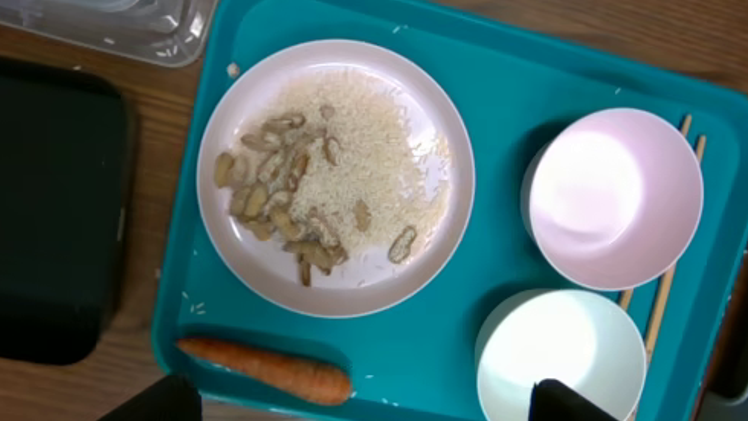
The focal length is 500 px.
Would you say the bowl at pixel x=614, y=183 is left or right of the gripper? Right.
Would you say the carrot at pixel x=306, y=377 is left or right of the gripper? Left.
40 centimetres forward along the gripper axis — would that still leave it short of the white plate at pixel x=370, y=284? Yes or no? No.
Report the distance the bowl at pixel x=614, y=183 lies ahead of the fingertips along the gripper's heading. Round it. Say it as you would aloud. Twenty-seven centimetres.
How far is the carrot at pixel x=306, y=377 from me, looking through this camera? Round it. Say it as you would aloud. Thirty-five centimetres.
